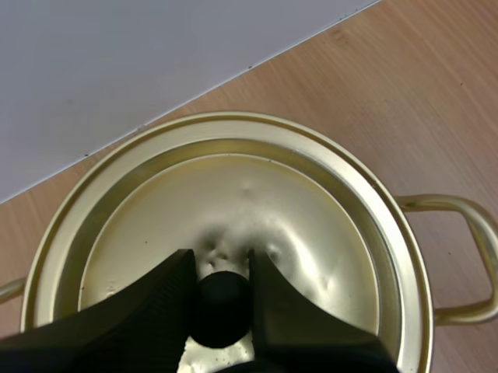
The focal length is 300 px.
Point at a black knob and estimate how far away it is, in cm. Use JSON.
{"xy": [221, 311], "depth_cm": 11.0}
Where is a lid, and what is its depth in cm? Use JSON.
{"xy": [311, 225], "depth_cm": 13.5}
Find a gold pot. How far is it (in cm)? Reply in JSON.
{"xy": [406, 268], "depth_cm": 12.7}
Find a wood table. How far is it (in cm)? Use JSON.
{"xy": [436, 93], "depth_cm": 22.0}
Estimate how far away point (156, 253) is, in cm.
13.9
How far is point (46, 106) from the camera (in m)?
0.16
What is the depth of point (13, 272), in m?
0.21
